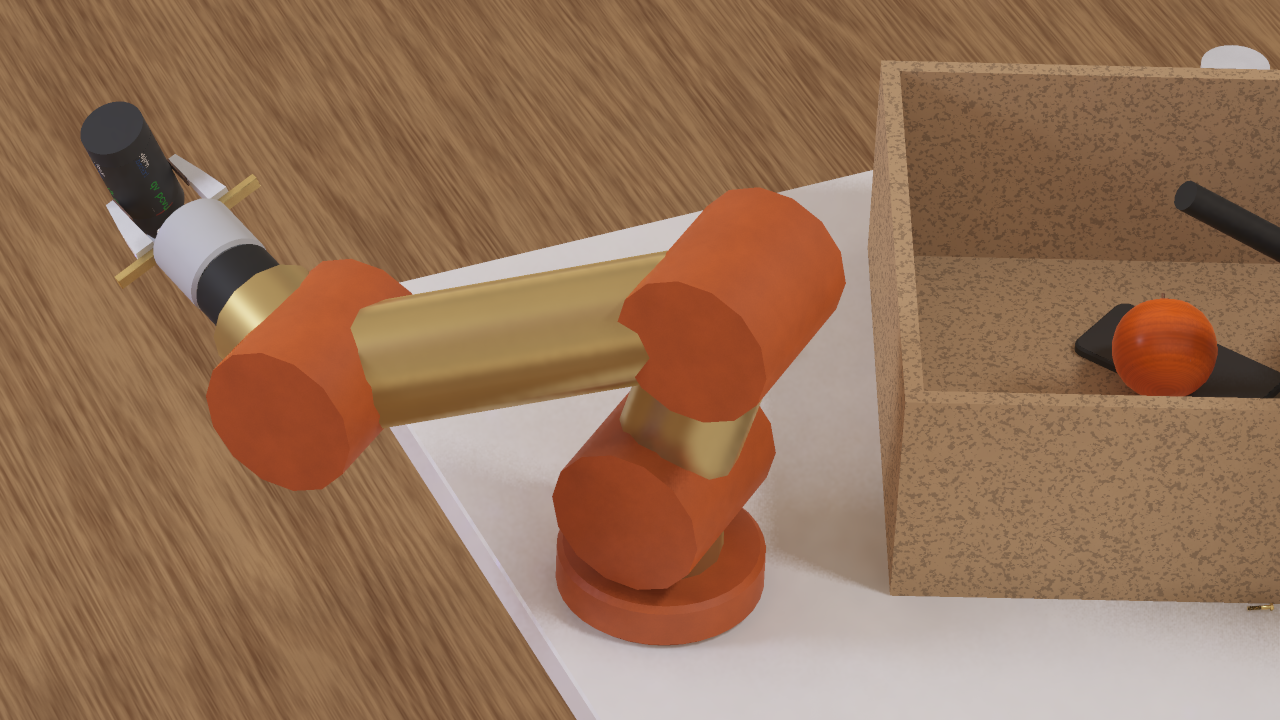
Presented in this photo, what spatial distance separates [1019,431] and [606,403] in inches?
14.68

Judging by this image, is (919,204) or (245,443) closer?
(245,443)

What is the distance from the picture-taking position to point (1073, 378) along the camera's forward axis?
4028mm

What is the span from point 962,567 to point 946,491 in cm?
6.9

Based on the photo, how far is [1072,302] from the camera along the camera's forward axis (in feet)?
13.452

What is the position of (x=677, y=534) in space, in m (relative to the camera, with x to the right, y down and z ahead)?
(0.025, 0.117, 3.721)

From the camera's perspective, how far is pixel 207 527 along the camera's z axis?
488.2 cm

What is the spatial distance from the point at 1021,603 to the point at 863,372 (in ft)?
0.895

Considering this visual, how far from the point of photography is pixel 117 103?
3827 mm

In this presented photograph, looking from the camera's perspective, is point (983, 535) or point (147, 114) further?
point (147, 114)

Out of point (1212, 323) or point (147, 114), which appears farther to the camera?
point (147, 114)

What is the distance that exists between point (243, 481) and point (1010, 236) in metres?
1.039

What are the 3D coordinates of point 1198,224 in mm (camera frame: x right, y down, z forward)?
(414, -100, 4123)

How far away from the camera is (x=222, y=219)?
3.794 m

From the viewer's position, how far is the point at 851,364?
4.038 meters

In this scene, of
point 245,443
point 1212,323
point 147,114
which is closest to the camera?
point 245,443

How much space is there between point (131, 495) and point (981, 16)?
111.3 centimetres

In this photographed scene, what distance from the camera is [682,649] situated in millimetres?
3783

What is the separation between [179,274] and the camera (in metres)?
3.788

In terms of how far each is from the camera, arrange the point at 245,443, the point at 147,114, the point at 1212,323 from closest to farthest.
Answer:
the point at 245,443
the point at 1212,323
the point at 147,114

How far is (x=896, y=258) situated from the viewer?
151.84 inches

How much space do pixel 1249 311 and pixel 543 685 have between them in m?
0.883

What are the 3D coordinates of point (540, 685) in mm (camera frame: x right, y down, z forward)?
(-85, 277, 4731)
